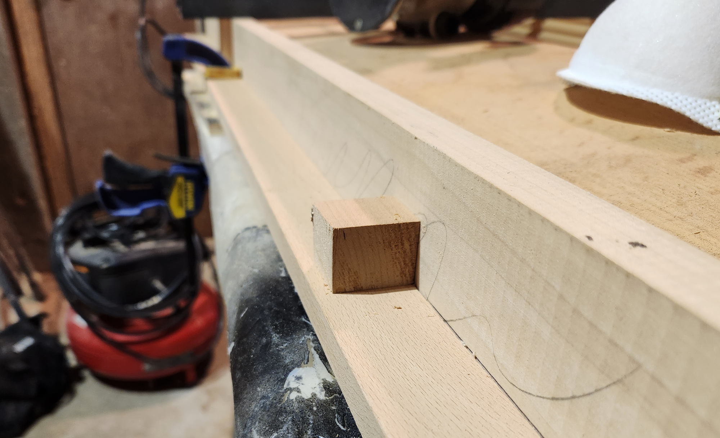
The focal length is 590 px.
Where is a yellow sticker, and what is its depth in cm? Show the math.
Position in the image: (178, 198)
Edges: (176, 218), (179, 176)
Span in pixels = sqrt((179 - 176)^2 + (218 - 176)^2) = 42 px
True span: about 5.3 cm
Depth = focal length * true span / span in pixels = 590 * 5.3 / 42 = 74.5 cm
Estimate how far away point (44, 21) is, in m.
0.945
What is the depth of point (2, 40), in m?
0.916
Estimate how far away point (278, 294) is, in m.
0.396
